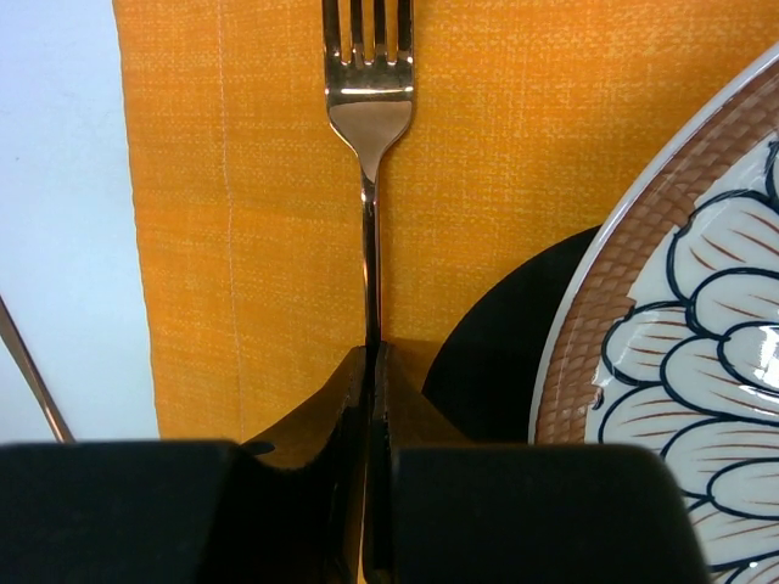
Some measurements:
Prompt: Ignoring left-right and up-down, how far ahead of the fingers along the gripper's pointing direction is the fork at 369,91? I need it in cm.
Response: 4.4 cm

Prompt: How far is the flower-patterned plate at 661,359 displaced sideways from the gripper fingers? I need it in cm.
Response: 6.7 cm right

